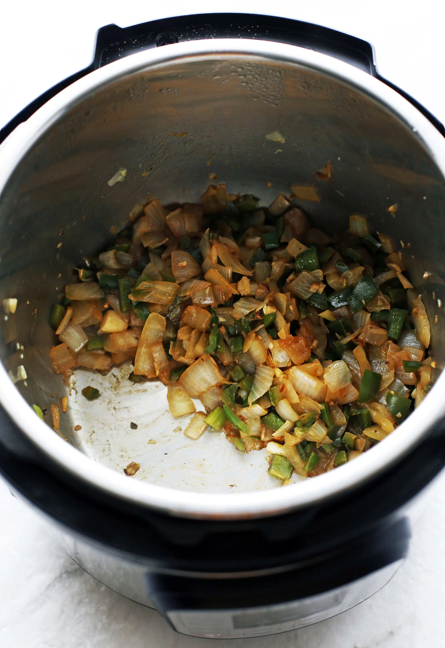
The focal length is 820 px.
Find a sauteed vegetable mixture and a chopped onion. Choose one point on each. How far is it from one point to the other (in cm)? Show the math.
Sauteed vegetable mixture: pixel (254, 327), depth ≈ 44.9 cm
Chopped onion: pixel (146, 344), depth ≈ 44.6 cm
Difference in the image plane ≈ 6.0 cm
Depth difference = 44.9 − 44.6 = 0.3 cm
Distance = √(difference in the image plane² + depth difference²) = √(6.0² + 0.3²) = 6.0 cm
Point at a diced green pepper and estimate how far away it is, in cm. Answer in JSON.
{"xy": [363, 293], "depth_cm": 43.5}
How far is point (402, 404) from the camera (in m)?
0.41
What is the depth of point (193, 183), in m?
0.47
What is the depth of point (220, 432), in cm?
44.3
